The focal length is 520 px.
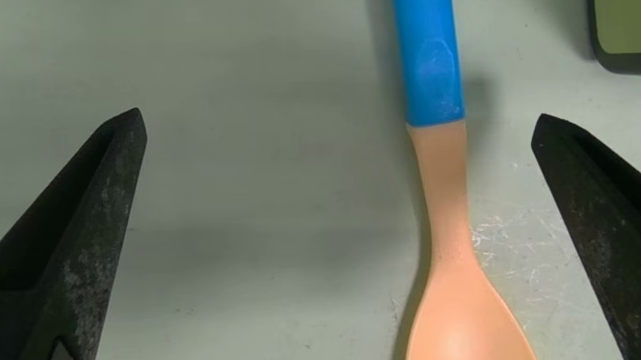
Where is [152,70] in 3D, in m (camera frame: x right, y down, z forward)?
(-0.047, -0.031, 0.144)

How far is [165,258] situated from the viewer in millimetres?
155

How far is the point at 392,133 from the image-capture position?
149mm

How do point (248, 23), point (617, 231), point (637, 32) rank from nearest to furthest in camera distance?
point (617, 231) → point (637, 32) → point (248, 23)

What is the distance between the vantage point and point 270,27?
0.467 ft

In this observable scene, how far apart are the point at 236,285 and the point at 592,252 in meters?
0.10

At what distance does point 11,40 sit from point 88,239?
8.9cm

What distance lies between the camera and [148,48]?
14.3 cm

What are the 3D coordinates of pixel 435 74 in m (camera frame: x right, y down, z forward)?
(0.029, -0.027, 0.132)

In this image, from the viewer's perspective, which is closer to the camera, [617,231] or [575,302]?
[617,231]

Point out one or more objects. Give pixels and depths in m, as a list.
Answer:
- spoon [442,218]: 0.148 m

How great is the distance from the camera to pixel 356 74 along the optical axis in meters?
0.15

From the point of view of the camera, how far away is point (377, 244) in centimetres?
15.5

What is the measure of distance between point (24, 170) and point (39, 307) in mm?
94

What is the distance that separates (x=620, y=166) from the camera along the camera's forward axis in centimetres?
10.1

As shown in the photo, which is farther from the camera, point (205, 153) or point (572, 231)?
point (205, 153)

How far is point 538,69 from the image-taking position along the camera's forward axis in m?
0.15
